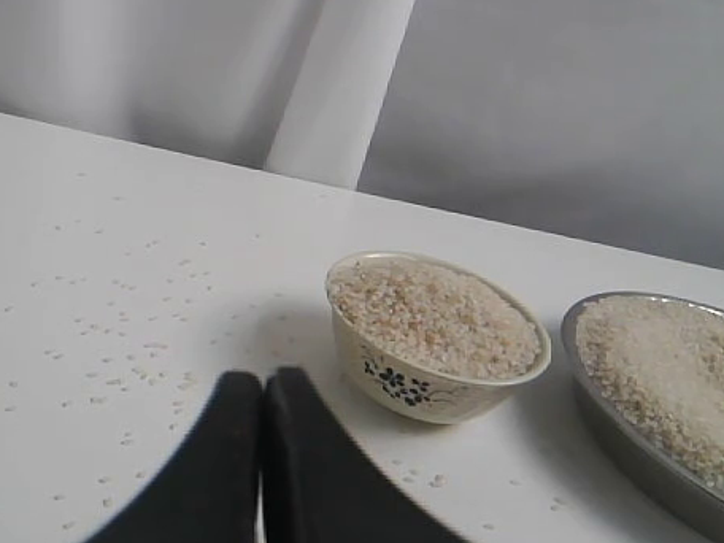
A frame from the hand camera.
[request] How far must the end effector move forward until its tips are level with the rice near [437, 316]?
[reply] 302 mm.
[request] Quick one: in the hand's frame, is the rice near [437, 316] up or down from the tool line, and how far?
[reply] Down by 120 mm.
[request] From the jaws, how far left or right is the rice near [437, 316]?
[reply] Right by 102 mm.
